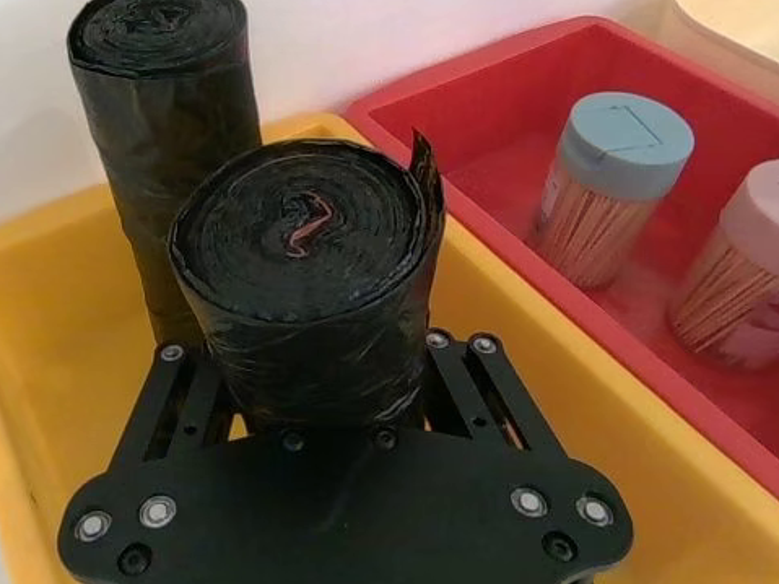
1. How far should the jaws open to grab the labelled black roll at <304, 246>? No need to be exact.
0.04m.
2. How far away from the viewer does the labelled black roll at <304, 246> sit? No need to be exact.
0.11m.
